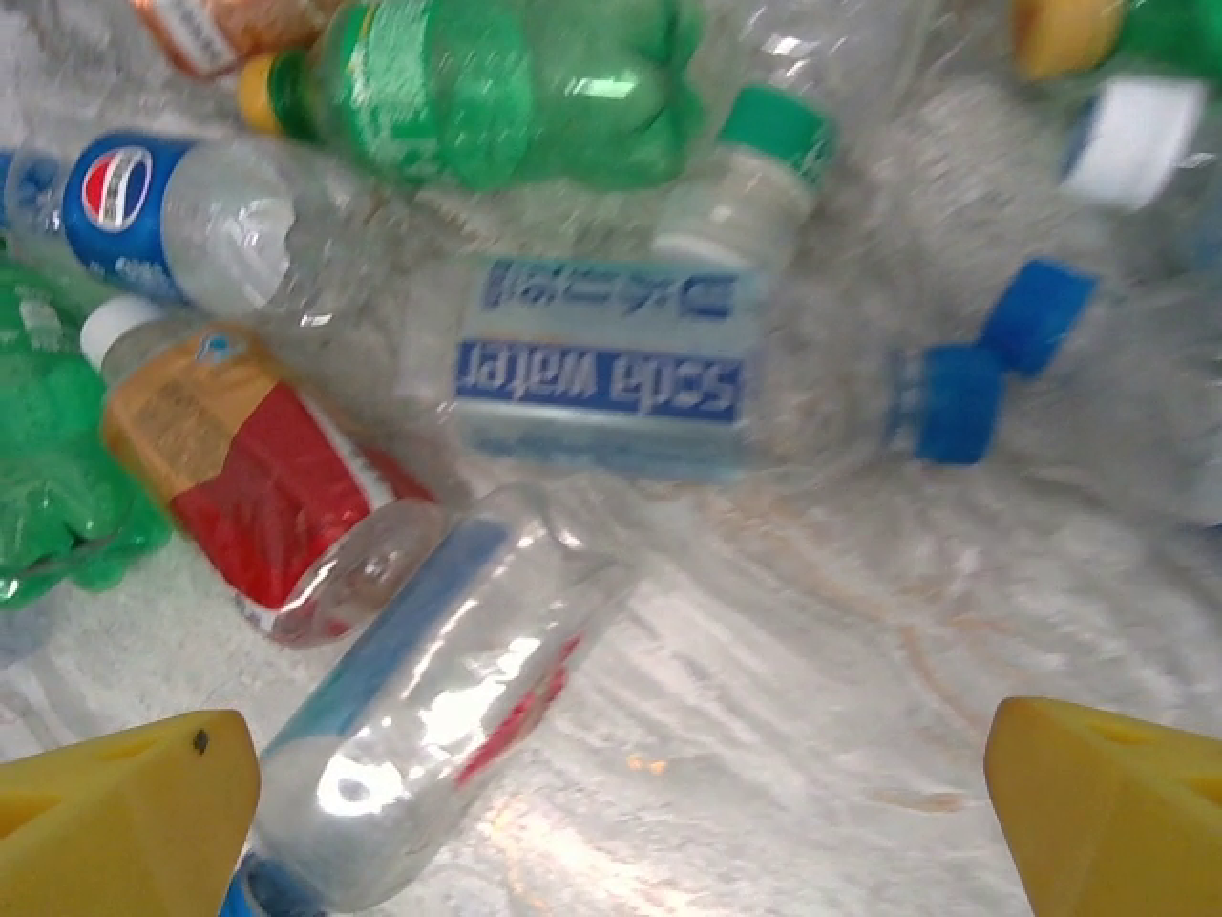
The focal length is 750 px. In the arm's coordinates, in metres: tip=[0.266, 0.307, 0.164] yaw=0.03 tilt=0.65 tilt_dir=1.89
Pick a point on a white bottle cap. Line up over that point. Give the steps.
White bottle cap: pixel (1138, 125)
Where the gripper would land: (720, 653)
Gap right in the picture ≈ 0.114 m
Gap up in the picture ≈ 0.130 m
Picture right, in the arm's axes = (cos(yaw), sin(yaw)) = (cos(0.03), sin(0.03)) = (1.000, 0.030)
Picture up, in the arm's axes = (-sin(yaw), cos(yaw)) = (-0.030, 1.000)
Move = gap right × picture right + gap up × picture up = 0.114 × (1.000, 0.030) + 0.130 × (-0.030, 1.000) = (0.110, 0.133) m
New position = tip + move = (0.266, 0.307) + (0.110, 0.133) = (0.376, 0.440) m
Length of the move = √(0.110² + 0.133²) = 0.173 m
Lined up before moving (within 0.02 m)? 0.173 ≥ 0.02, so no
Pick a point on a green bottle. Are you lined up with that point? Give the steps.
Green bottle: pixel (478, 94)
Where the gripper would land: (720, 653)
Gap right in the picture ≈ -0.056 m
Gap up in the picture ≈ 0.161 m
Picture right, in the arm's axes = (cos(yaw), sin(yaw)) = (cos(0.03), sin(0.03)) = (1.000, 0.030)
Picture up, in the arm's axes = (-sin(yaw), cos(yaw)) = (-0.030, 1.000)
Move = gap right × picture right + gap up × picture up = -0.056 × (1.000, 0.030) + 0.161 × (-0.030, 1.000) = (-0.061, 0.159) m
New position = tip + move = (0.266, 0.307) + (-0.061, 0.159) = (0.205, 0.466) m
Length of the move = √((-0.061)² + 0.159²) = 0.170 m
Lined up (within 0.02 m)? 0.170 ≥ 0.02, so no
